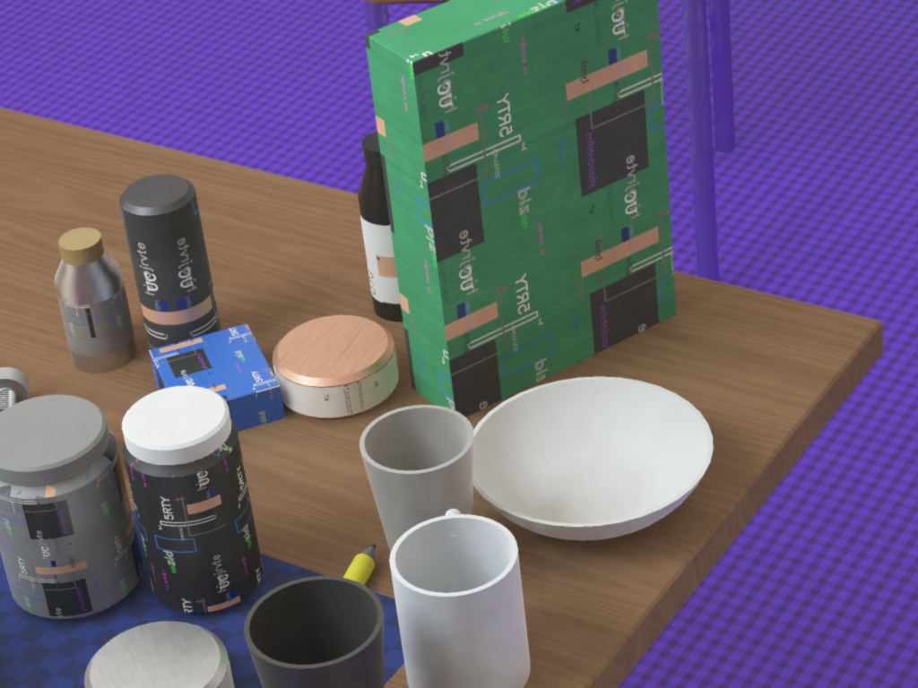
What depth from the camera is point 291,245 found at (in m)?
1.88

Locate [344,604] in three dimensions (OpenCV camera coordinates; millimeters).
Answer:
(-64, 147, 1381)

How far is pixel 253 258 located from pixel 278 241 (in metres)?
0.03

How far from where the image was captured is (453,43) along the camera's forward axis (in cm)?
152.7

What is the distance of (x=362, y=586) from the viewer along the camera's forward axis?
4.489 feet

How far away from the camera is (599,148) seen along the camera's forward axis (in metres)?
1.63

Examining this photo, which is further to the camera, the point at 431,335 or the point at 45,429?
the point at 431,335

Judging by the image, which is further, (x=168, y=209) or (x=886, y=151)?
(x=886, y=151)

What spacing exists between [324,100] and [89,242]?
6.383ft

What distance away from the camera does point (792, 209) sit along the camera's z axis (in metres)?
3.26

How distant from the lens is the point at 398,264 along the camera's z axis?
164.3 cm

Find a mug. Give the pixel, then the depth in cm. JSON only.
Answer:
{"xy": [462, 622], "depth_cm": 138.7}

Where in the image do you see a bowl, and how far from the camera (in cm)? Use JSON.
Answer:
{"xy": [590, 456], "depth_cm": 161.2}

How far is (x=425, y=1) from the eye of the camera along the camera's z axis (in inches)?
114.09

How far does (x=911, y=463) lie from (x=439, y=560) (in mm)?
1432

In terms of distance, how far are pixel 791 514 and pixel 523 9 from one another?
1.28 meters

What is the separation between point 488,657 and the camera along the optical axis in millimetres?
1406

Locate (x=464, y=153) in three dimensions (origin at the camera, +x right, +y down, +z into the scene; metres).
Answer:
(0.004, -0.122, 1.567)
